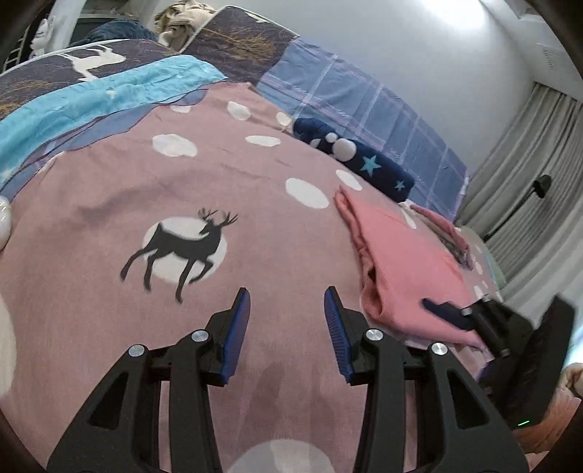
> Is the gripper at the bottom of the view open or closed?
The gripper is open.
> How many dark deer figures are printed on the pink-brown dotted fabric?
There is one dark deer figure on the dotted fabric.
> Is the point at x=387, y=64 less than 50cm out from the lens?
No
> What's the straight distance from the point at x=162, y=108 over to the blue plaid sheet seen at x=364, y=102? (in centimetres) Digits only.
104.0
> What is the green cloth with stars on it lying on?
The starred cloth is navy, not green; it's lying on the bed.
